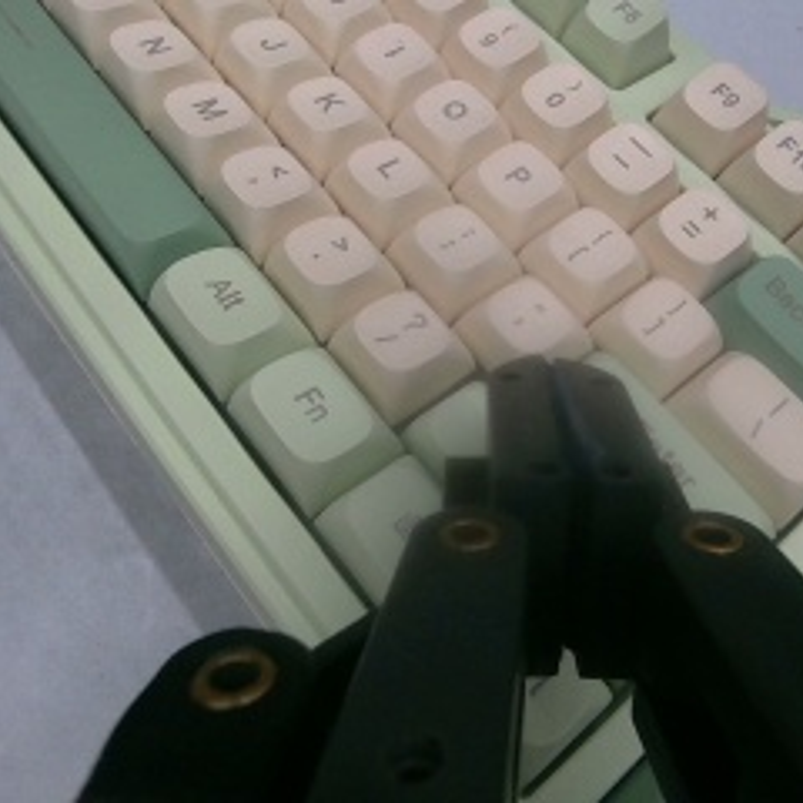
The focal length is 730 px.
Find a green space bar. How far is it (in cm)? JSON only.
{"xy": [145, 219], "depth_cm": 11.7}
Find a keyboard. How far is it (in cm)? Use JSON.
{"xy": [329, 202], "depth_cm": 12.6}
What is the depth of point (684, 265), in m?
0.128
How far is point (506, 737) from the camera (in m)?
0.051
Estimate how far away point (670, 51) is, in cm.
15.9
